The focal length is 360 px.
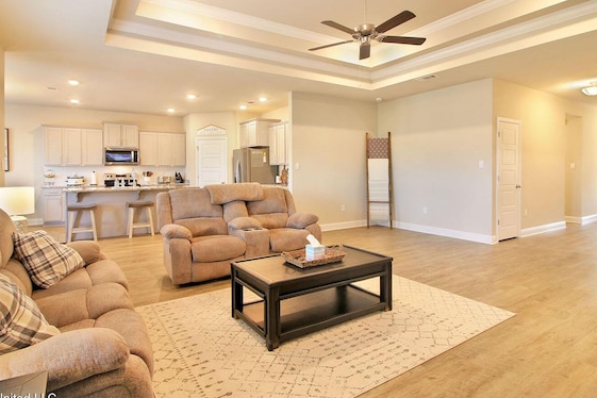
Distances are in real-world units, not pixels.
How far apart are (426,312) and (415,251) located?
7.55 feet

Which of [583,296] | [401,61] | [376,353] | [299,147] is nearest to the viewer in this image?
[376,353]

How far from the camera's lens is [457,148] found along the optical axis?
6.22m

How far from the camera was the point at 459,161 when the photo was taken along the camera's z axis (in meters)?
6.20

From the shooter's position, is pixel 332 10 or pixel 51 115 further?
pixel 51 115

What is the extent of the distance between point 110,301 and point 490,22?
4882mm

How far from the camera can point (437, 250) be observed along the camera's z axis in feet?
17.2

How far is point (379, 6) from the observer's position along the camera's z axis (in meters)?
4.26

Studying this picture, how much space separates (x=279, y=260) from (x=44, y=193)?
24.5 ft

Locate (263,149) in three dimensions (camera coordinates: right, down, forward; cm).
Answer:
(-78, -111, 794)

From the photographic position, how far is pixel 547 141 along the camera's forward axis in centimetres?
667

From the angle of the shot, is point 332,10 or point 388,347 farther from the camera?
point 332,10

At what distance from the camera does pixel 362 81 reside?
20.8 ft

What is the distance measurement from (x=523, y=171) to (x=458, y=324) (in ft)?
15.3

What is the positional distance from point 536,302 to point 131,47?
511 cm

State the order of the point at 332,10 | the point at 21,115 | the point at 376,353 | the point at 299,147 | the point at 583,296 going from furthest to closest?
1. the point at 21,115
2. the point at 299,147
3. the point at 332,10
4. the point at 583,296
5. the point at 376,353

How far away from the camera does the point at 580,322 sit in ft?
9.17

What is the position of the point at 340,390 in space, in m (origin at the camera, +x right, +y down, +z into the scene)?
(0.23, 1.05, 1.98)

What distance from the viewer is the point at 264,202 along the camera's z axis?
483cm

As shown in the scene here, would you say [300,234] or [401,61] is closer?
[300,234]

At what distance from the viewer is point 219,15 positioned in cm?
443

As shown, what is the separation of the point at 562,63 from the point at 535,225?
2.98 meters

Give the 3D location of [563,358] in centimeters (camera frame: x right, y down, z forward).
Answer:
(170, 102, 229)
